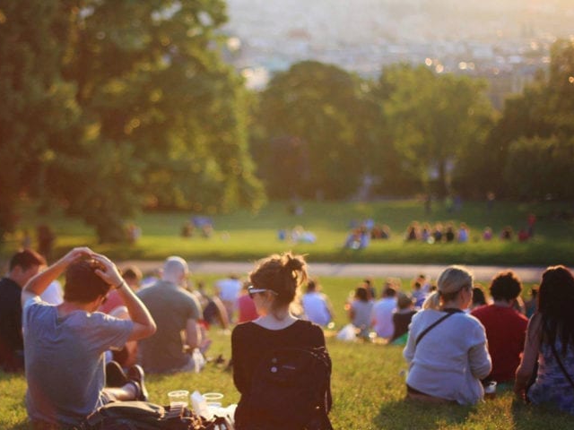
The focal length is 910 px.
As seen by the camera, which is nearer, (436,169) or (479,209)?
(479,209)

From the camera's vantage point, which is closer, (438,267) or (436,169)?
(438,267)

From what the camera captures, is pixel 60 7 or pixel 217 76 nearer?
pixel 60 7

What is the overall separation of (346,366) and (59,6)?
20.4 meters

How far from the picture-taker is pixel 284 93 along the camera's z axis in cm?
7851

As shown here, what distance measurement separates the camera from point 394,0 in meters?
42.4

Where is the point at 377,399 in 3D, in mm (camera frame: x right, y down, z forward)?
(862, 1768, 8828)

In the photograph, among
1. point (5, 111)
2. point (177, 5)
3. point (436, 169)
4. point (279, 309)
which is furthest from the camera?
point (436, 169)

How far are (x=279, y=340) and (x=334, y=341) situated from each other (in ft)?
33.2

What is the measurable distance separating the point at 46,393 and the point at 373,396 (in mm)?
3503

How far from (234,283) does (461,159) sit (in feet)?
38.6

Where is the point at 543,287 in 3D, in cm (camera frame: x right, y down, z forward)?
(218, 61, 791)

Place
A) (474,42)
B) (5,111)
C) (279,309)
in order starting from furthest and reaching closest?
(5,111), (474,42), (279,309)

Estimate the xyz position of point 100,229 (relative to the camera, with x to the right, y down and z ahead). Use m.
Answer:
(-6.83, 0.54, 33.05)

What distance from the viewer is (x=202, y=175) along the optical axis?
33.8m

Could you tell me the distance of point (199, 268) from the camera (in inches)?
1278

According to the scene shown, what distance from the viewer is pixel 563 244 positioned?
22.4m

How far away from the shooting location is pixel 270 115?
3113 inches

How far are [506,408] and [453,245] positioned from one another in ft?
83.0

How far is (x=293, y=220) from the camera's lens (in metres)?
62.1

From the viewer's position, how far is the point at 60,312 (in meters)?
6.57

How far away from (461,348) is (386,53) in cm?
3769

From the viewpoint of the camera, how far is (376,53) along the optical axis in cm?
5137
